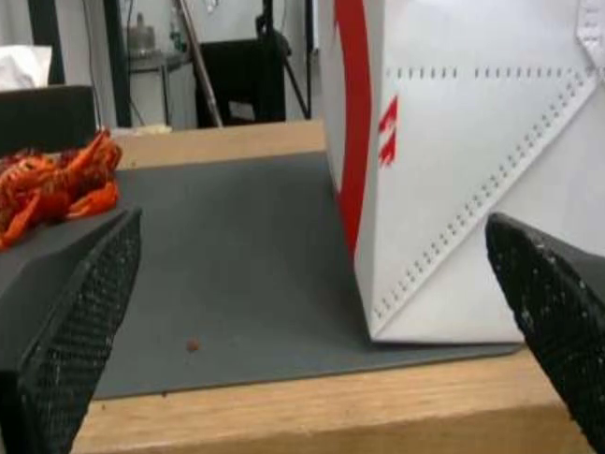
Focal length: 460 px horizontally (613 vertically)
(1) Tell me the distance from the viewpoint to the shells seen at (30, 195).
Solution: 40.1 cm
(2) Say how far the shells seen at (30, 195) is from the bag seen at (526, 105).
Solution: 40.3 cm
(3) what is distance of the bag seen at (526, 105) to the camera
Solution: 18.2 cm
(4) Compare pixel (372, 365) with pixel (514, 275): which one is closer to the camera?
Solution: Pixel (514, 275)
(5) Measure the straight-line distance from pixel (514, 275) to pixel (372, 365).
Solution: 10.3 cm
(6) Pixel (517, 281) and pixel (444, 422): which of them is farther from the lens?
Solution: Pixel (444, 422)
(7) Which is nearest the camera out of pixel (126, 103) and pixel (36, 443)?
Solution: Pixel (36, 443)
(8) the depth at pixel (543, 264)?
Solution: 10.7 cm
